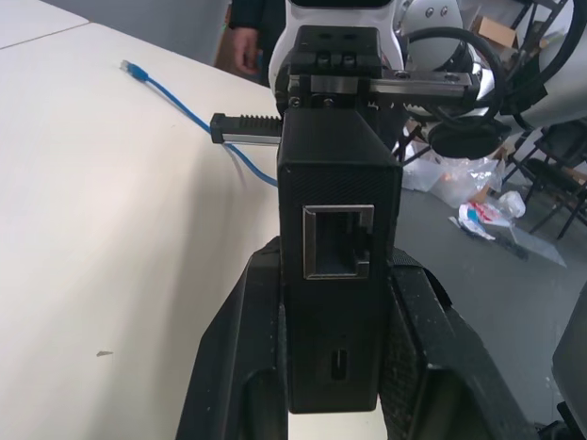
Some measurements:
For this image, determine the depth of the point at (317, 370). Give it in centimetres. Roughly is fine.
Approx. 8 centimetres.
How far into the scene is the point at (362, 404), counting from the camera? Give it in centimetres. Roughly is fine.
Approx. 8 centimetres.
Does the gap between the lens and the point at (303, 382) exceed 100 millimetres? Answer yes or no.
No.
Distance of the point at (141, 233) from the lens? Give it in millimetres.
Approx. 243 millimetres.
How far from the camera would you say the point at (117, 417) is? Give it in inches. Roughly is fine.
Approx. 6 inches.
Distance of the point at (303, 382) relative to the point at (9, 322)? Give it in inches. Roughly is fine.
Approx. 6 inches.
